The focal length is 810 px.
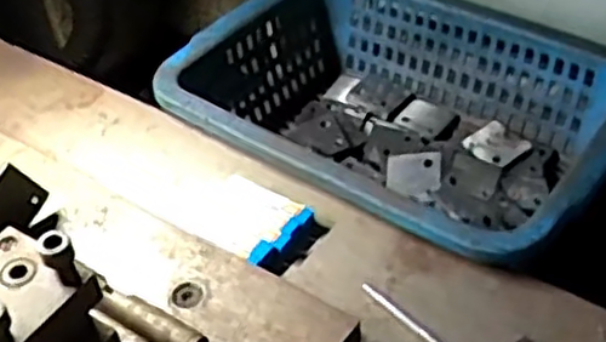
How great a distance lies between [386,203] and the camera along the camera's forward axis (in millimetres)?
527

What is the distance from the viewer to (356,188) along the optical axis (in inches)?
20.94

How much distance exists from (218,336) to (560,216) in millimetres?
229

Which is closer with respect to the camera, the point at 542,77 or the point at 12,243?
the point at 12,243

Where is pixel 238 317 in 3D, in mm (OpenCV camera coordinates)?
(-37, 83, 463)

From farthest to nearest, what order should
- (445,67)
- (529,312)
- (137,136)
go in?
(445,67) > (137,136) > (529,312)

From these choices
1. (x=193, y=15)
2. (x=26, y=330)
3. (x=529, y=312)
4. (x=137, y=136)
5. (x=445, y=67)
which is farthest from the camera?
(x=193, y=15)

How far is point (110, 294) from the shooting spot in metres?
0.465

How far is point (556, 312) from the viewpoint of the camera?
0.483 m

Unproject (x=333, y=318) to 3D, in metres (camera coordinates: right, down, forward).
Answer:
(0.018, 0.084, 0.458)

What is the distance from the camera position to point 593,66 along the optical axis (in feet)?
2.107

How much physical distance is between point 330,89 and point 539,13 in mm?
269

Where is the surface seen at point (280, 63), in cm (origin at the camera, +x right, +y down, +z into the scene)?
(-2.1, -9.9, 75.2)

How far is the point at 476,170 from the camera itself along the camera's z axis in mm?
660

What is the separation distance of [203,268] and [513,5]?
0.551 m

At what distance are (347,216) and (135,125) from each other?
0.195 meters

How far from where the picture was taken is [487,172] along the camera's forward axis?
2.155 feet

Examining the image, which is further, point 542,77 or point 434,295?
point 542,77

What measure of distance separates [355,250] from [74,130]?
25.1cm

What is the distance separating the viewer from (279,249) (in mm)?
519

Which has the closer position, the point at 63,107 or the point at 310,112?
the point at 63,107

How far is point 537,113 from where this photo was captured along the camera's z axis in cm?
70.6

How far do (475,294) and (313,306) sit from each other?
0.104 metres
